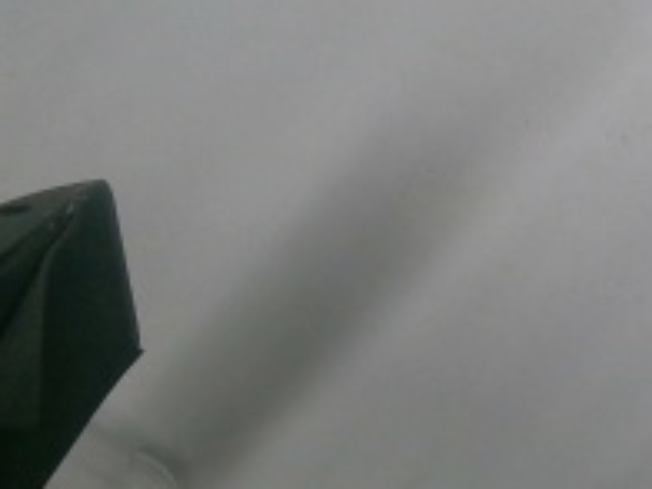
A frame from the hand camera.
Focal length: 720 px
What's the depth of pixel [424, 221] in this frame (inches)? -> That's 6.1 in.
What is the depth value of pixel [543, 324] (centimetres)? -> Roughly 16.2 cm.
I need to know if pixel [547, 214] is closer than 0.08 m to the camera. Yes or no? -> no
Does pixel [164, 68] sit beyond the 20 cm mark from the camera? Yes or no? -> no
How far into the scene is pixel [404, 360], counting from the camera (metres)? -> 0.161 m from the camera.
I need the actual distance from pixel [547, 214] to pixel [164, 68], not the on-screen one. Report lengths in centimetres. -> 8.5 cm or so.
